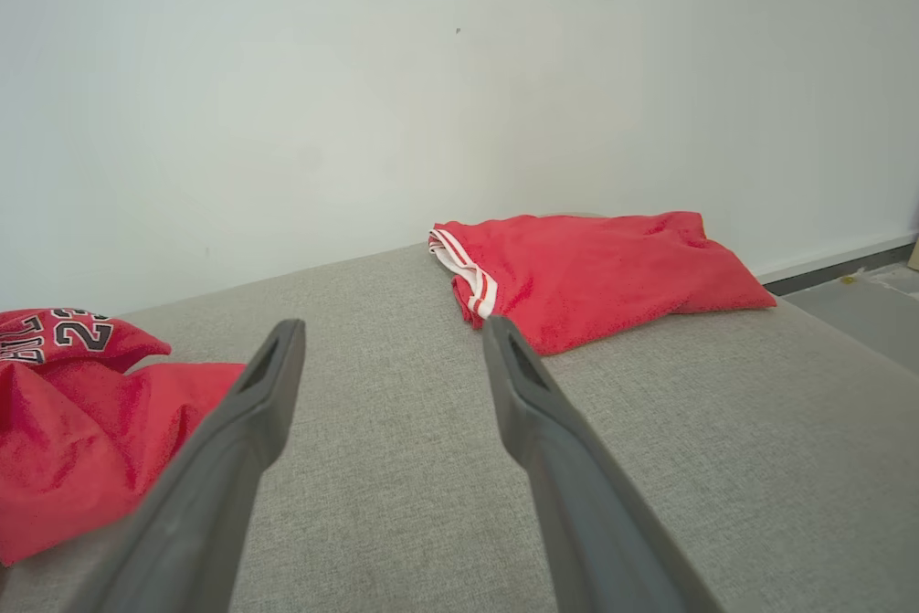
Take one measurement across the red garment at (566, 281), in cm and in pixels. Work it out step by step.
Real span ≈ 20.3 cm
Opposite edges: (454, 292), (743, 266)
Span in pixels = √((743 - 454)² + (292 - 266)²) = 290 px
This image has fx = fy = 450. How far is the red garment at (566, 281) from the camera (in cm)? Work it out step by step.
Depth = focal length × real span / span in pixels = 450 × 20.3 / 290 = 31.5 cm
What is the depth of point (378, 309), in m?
0.352
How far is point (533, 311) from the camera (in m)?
0.284
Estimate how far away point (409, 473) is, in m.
0.220
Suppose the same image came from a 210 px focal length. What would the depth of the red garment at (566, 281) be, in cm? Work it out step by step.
Depth = focal length × real span / span in pixels = 210 × 20.3 / 290 = 14.7 cm
